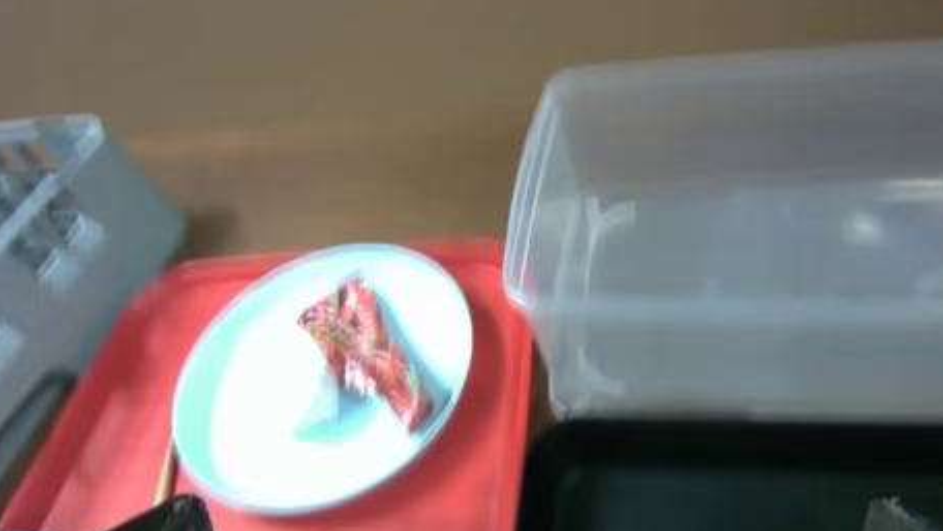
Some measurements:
Operator: So in this frame, is the gripper off to the right or the left of the plate located at (282, 457)?
A: right B: left
Robot: A
Operator: Select right or left: where are the gripper jaws relative to the red tray located at (433, 519) in the photo?
A: left B: right
Robot: B
